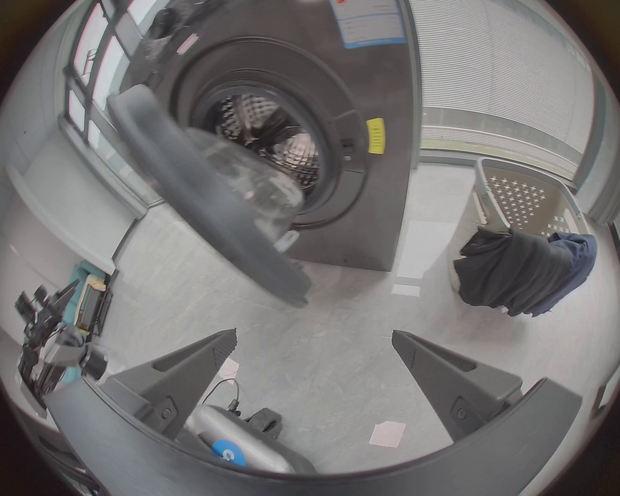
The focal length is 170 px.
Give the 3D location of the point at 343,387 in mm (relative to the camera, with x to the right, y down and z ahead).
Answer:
(103, 428, 419)

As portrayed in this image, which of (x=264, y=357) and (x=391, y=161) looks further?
(x=264, y=357)

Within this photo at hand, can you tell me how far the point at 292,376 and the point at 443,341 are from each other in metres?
0.501

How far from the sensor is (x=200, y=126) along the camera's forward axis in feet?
0.839

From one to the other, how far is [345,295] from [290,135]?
608 mm

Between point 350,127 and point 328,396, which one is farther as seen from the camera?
point 328,396

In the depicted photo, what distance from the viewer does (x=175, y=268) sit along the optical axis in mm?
1034

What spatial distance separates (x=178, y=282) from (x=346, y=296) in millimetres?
1074

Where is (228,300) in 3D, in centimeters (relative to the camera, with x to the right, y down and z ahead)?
(-39.0, 24.9, 73.3)

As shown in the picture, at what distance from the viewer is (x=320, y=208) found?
1.269 feet

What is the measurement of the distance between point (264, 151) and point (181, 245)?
1.102 m

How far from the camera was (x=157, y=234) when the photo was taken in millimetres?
1571

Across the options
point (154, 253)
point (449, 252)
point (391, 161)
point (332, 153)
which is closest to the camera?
point (391, 161)

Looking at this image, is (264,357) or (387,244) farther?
(264,357)

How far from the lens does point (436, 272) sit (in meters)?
0.506

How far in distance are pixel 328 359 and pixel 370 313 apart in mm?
207

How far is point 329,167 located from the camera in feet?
0.924

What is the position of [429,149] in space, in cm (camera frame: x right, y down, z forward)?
(70.5, -57.9, 77.0)

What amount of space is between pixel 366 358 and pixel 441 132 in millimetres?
1151

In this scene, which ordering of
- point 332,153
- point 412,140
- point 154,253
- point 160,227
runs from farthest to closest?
point 160,227, point 154,253, point 332,153, point 412,140

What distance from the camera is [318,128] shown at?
0.735 feet

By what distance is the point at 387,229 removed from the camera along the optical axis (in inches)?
14.64

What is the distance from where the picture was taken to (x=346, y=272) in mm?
626
